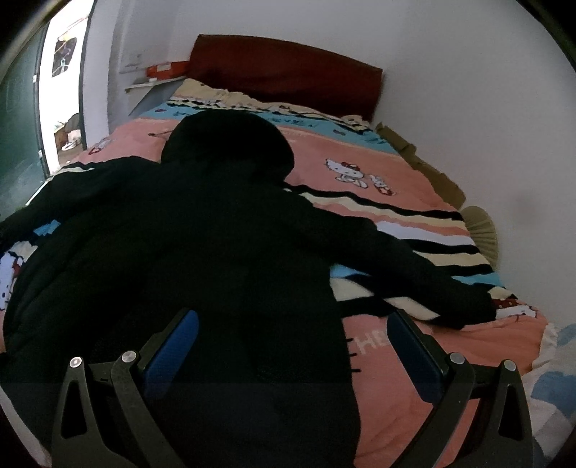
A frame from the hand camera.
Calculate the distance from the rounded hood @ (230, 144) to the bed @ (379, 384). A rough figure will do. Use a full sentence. Measured in 3D, the distance from the rounded hood @ (230, 144) to the bed @ (379, 384) is 55 centimeters.
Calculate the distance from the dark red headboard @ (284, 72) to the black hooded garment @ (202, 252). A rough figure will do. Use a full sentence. Measured in 3D, the distance from the dark red headboard @ (284, 72) to the black hooded garment @ (202, 252) is 156 centimeters.
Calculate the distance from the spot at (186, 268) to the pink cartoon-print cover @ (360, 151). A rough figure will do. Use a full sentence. Measured in 3D, the distance from the spot at (186, 268) to the pink cartoon-print cover @ (360, 151) is 99 centimeters.
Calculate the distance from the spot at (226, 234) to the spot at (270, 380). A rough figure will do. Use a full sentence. Measured in 3D, the distance from the spot at (226, 234) to the spot at (270, 380) is 24 centimeters.
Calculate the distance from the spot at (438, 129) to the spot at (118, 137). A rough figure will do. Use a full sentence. Measured in 3D, the distance from the spot at (438, 129) to the spot at (118, 137) is 144 centimeters.
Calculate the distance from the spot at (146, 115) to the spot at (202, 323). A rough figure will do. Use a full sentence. Measured in 3D, the distance from the spot at (146, 115) to the spot at (202, 323) is 127 centimeters.
